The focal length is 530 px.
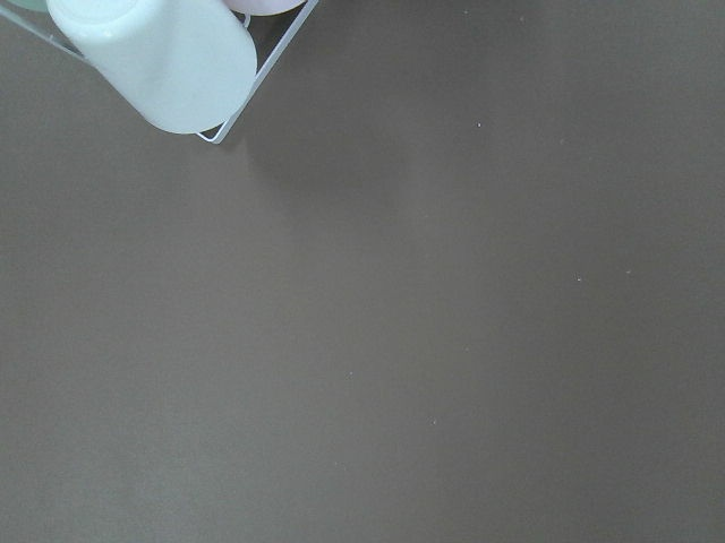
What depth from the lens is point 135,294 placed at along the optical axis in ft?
1.273

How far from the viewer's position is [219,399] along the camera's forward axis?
1.300 feet

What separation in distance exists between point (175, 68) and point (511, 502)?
1.220ft

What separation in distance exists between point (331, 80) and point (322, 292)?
0.150m

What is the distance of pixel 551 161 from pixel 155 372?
0.328 meters

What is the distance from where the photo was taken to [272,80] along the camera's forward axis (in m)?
0.371

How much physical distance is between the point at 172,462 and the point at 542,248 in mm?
320

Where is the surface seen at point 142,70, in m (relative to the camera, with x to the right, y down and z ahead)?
(-0.098, -0.091, 0.235)

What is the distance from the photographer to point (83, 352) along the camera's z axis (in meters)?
0.393

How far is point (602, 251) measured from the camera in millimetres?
381

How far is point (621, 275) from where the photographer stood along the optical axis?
0.383m

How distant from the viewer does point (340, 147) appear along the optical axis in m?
0.375

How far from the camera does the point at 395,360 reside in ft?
1.285

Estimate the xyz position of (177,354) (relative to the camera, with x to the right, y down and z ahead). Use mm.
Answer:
(-138, 60, 393)

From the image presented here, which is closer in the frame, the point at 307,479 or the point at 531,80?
the point at 531,80

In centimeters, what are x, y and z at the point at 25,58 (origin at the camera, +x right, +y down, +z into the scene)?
(-23.8, -15.3, 37.0)

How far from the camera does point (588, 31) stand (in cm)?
36.5

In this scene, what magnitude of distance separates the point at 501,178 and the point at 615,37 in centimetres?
12.3

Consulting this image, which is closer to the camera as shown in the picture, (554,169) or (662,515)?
(554,169)

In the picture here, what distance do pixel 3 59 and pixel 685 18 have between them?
0.479m
